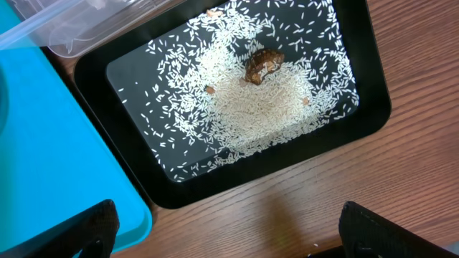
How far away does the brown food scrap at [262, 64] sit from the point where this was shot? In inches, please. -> It's roughly 9.1 inches from the lens.
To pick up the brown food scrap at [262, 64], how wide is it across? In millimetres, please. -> 25 millimetres or so.
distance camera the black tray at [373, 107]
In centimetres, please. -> Looks like 25.1 centimetres.
